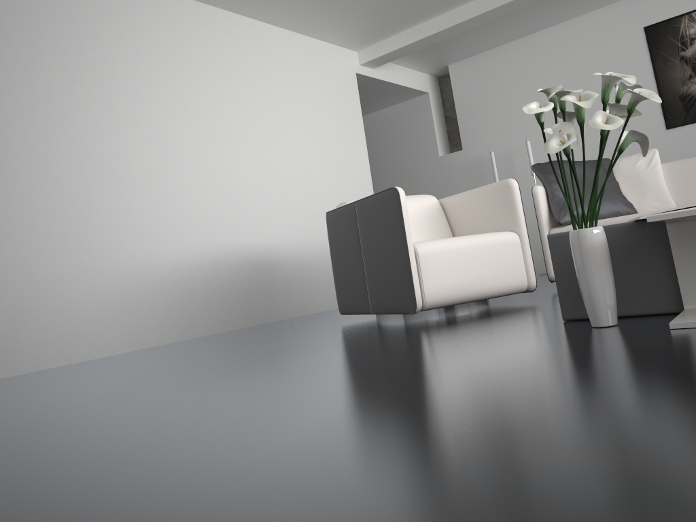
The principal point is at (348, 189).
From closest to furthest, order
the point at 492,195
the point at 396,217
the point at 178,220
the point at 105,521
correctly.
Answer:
the point at 105,521
the point at 396,217
the point at 492,195
the point at 178,220

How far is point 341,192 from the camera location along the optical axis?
5.50 metres

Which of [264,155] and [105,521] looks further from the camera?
[264,155]

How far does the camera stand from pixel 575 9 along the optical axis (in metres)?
5.86

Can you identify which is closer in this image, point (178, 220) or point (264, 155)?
point (178, 220)

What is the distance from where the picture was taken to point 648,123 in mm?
5613

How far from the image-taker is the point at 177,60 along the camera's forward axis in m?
4.35

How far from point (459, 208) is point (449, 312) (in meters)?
0.77

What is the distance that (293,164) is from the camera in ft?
16.6

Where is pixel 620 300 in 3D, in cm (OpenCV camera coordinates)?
(92, 38, 203)

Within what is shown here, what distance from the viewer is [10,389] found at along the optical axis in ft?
8.29

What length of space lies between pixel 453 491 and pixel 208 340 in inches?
124

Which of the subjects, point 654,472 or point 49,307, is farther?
point 49,307

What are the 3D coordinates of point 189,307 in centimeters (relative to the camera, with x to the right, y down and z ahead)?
(-106, 79, 402)

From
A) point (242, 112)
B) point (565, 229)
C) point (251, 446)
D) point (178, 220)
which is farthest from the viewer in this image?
point (242, 112)

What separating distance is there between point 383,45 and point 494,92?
1477mm

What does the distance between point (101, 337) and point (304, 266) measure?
1798 millimetres

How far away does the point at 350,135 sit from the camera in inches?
227

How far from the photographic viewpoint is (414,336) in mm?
2354

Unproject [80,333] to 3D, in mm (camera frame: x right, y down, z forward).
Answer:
(-1531, 825, 3426)

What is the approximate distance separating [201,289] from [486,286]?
2058mm

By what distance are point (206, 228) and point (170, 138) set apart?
2.23ft

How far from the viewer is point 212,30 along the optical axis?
4666mm
